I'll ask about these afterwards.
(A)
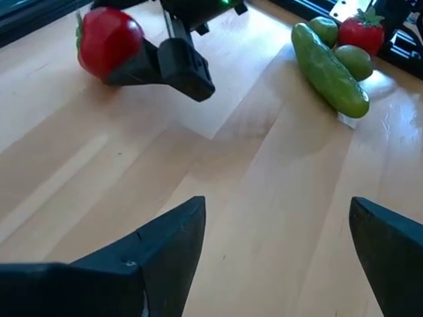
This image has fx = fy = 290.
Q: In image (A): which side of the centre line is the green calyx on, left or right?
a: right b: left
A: a
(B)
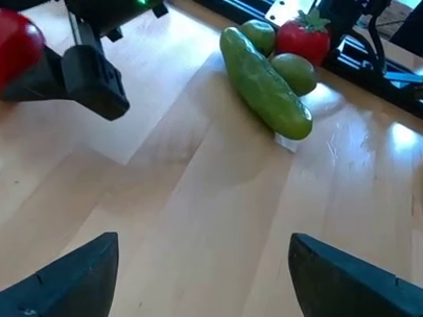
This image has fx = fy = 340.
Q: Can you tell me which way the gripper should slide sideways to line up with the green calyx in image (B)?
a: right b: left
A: a
